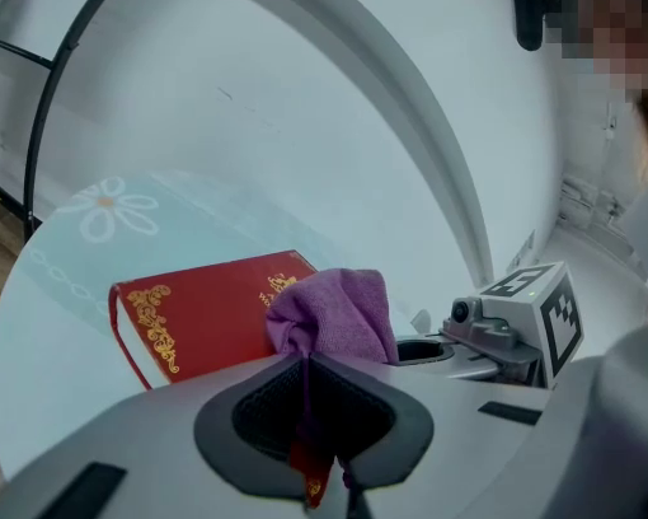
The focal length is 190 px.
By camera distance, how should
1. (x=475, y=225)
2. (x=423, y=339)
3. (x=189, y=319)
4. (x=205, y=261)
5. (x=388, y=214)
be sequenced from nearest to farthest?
(x=189, y=319)
(x=423, y=339)
(x=205, y=261)
(x=388, y=214)
(x=475, y=225)

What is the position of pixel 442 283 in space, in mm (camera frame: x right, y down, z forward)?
(997, 194, 1496)

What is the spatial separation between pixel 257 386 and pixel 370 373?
0.161ft

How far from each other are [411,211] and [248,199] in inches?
32.35

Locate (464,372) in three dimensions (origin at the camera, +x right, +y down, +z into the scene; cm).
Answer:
(8.0, 6.2, 8.8)

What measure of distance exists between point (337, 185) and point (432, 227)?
0.69 meters

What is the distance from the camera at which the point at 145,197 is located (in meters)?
0.20

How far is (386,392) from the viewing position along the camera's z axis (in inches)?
2.49

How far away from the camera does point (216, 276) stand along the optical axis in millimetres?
149

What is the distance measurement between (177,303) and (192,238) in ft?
0.55

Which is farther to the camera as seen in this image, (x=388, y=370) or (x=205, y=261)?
(x=205, y=261)

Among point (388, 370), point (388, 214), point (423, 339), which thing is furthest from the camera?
point (388, 214)

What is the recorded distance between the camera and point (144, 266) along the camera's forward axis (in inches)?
5.62

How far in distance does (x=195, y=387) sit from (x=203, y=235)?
0.816ft

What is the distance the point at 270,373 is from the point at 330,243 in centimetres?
80.4

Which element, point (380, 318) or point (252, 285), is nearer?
point (380, 318)

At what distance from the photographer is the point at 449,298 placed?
5.615 feet

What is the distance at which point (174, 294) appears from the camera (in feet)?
0.34

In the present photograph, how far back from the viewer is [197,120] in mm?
474

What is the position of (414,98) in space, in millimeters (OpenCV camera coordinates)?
(383, -644, 615)

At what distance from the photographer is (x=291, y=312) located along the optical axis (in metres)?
0.12

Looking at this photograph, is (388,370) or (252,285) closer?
(388,370)

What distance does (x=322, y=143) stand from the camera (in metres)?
0.66
